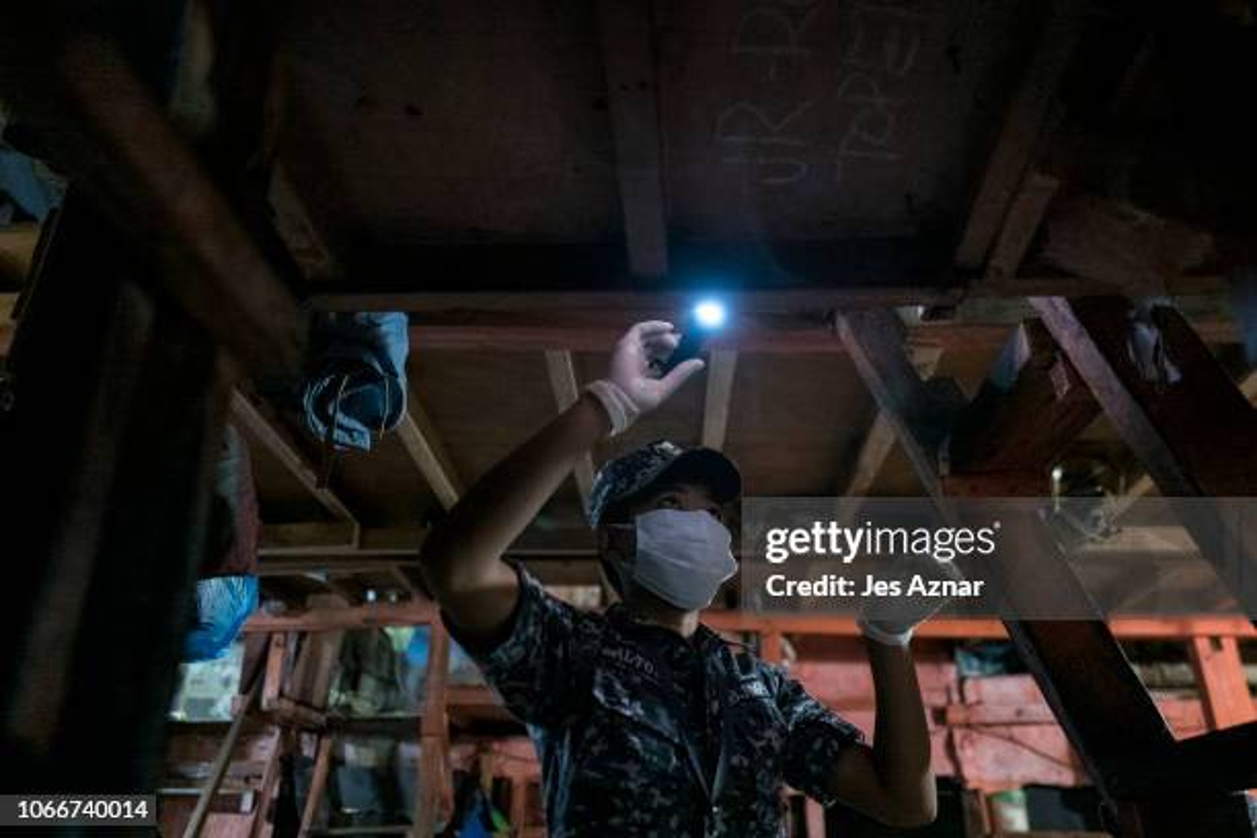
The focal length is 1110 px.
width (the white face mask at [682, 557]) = 0.17 m
